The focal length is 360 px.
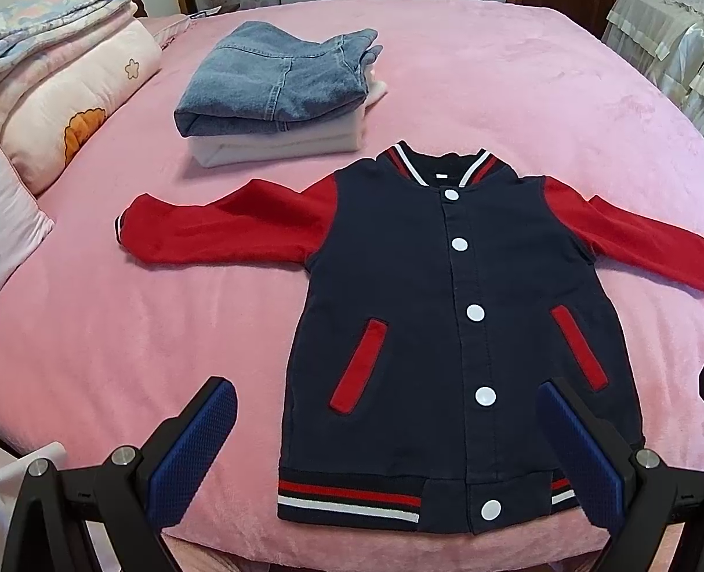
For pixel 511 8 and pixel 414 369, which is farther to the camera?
pixel 511 8

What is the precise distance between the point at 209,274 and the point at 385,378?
0.700 ft

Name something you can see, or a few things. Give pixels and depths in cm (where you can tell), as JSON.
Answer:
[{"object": "navy varsity jacket", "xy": [460, 328], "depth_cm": 29.3}, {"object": "quilt", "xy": [65, 8]}, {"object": "pink bed", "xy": [500, 78], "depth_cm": 57.7}]

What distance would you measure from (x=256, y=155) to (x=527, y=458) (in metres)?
0.48

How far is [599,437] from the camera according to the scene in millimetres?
68

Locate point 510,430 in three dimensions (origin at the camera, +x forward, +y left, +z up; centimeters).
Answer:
(23.4, -11.7, -10.9)

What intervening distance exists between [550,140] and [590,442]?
52.3 cm

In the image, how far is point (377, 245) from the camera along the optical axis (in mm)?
353

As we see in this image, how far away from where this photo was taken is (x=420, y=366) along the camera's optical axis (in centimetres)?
27.9

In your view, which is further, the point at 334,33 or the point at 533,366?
the point at 334,33

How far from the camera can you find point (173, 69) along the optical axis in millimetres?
820

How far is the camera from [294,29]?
2.929 feet

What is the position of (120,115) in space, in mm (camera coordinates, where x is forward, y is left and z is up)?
(676, 585, 415)

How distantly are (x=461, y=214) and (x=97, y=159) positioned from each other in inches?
27.25

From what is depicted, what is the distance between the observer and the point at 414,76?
0.59 m

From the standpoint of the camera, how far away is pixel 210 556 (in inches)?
8.68

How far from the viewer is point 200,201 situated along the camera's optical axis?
43.6 centimetres

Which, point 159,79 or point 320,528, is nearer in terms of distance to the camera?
point 320,528
